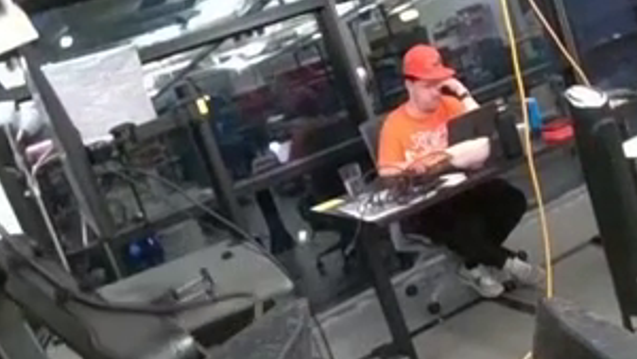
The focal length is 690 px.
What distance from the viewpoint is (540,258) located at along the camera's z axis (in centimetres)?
351.4

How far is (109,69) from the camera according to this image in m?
3.276

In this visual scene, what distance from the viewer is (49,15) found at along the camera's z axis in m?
3.648

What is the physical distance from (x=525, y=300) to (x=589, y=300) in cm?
33.5

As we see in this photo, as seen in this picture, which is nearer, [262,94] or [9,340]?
[9,340]

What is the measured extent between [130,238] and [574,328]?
3690 mm

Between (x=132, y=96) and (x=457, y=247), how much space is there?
175.8 centimetres

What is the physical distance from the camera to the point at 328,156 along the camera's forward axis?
3.847m

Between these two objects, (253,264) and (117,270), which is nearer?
(253,264)

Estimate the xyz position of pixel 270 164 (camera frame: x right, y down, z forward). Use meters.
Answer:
(-0.258, -0.080, 3.901)

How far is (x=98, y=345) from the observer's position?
1.811ft

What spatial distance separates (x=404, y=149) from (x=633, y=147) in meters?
1.034

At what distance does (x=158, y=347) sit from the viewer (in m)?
0.559

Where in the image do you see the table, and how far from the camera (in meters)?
(400,196), 2.669 meters

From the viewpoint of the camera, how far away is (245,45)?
3884 mm

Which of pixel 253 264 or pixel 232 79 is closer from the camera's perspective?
pixel 253 264

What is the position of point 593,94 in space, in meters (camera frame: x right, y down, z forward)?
(0.897, -0.276, 2.186)

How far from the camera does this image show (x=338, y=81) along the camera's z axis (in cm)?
401.2
